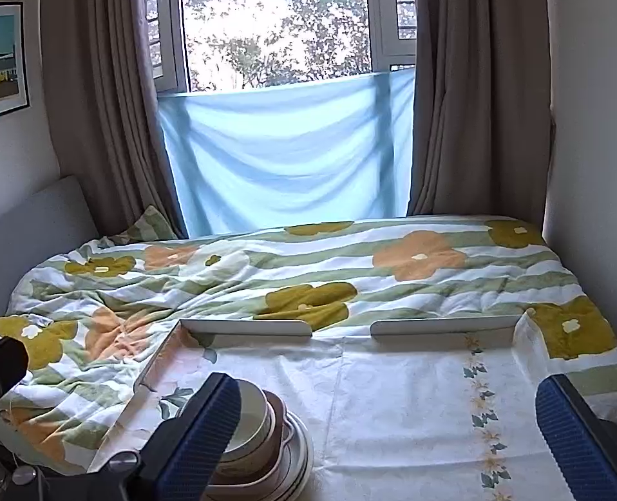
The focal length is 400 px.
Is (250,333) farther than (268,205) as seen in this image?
No

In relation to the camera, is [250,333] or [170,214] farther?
[170,214]

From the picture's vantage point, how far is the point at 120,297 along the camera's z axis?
1.243 metres

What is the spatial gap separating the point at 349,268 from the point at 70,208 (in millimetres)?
1381

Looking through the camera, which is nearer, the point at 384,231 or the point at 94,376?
the point at 94,376

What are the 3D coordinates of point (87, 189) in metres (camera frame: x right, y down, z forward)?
(-1.161, -0.317, 1.801)

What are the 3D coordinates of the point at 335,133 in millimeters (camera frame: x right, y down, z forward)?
(113, -534, 1754)

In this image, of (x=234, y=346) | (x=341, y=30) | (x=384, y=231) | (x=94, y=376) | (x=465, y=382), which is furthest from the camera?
(x=341, y=30)

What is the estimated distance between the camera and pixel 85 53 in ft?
5.302

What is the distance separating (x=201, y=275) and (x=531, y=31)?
5.535 feet

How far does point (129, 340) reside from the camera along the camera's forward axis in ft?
3.608

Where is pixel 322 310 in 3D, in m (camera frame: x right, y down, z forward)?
(0.039, 0.166, 1.088)

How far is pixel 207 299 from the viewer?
4.100 ft

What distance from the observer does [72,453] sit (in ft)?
2.465

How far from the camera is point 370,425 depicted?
50.8cm

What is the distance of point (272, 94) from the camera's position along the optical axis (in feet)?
5.731

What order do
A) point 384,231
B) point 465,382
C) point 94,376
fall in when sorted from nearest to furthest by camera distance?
point 465,382
point 94,376
point 384,231

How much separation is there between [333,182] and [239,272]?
0.696 meters

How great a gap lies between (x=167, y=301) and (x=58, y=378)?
1.502 ft

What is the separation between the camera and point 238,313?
1.142m

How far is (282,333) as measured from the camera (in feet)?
2.348

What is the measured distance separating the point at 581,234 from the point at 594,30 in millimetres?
796

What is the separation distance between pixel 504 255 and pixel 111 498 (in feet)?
4.278
